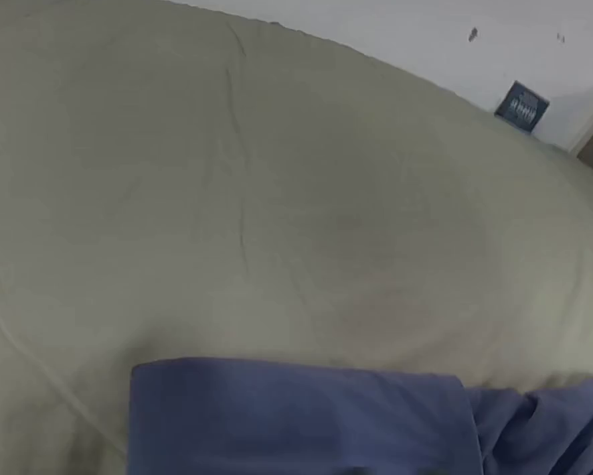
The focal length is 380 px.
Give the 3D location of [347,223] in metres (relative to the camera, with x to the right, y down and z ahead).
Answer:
(0.046, -0.013, 0.349)

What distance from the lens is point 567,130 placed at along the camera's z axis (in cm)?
115.1

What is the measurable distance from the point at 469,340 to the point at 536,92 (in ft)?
3.92

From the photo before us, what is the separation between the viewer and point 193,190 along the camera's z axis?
318mm

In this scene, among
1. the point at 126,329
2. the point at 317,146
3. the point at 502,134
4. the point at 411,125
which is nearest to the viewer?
the point at 126,329

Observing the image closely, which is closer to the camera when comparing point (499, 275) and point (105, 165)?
point (105, 165)

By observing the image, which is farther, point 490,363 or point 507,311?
point 507,311

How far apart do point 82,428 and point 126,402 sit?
2.9cm

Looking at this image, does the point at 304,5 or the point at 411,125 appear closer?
the point at 411,125

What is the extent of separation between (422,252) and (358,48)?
0.88 metres

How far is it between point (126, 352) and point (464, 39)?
118.4 centimetres

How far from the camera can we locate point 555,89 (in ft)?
3.49

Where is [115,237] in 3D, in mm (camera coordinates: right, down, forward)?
(-130, -4, 259)

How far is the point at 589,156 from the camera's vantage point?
104.6 cm

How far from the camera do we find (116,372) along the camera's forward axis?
0.629ft

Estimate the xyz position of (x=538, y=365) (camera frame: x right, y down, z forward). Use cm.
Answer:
(22.3, 11.6, 28.8)

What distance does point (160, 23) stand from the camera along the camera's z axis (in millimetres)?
644

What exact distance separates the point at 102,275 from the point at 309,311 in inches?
5.64

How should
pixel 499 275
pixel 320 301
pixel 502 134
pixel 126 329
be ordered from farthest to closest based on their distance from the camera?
pixel 502 134 → pixel 499 275 → pixel 320 301 → pixel 126 329

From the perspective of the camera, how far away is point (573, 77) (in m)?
1.02

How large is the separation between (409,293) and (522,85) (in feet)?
3.78

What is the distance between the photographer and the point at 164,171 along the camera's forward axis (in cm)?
32.5

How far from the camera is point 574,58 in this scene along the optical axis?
0.98m
